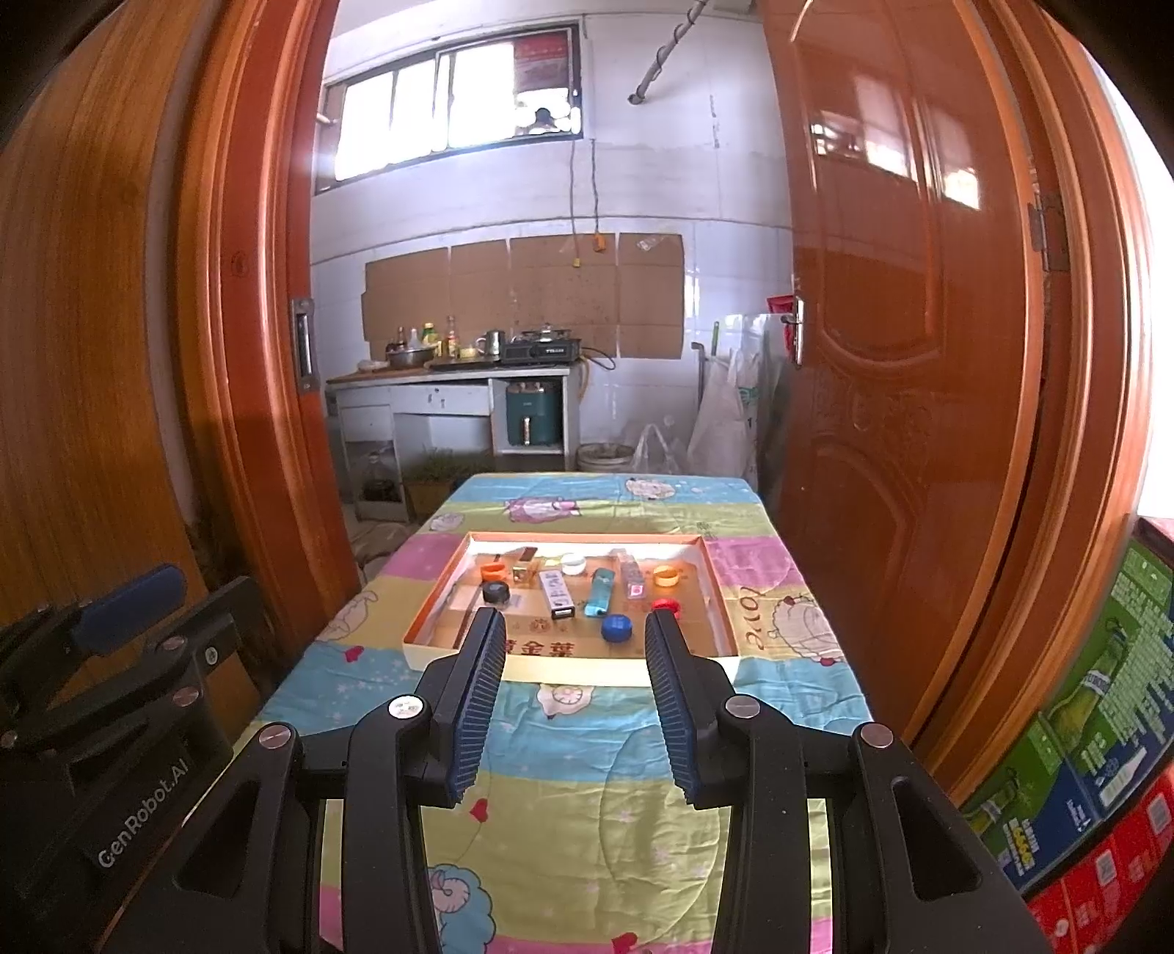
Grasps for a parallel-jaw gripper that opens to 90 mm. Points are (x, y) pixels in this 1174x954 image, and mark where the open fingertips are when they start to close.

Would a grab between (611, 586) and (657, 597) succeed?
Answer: Yes

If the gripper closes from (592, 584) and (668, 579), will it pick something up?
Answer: No

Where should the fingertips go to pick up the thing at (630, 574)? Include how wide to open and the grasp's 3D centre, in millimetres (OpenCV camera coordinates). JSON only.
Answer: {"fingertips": [[600, 587], [653, 573]], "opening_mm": 69, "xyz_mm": [56, 90, 515]}

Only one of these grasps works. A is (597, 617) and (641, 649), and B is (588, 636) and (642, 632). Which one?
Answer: B

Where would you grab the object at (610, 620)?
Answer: [[590, 633], [641, 634]]

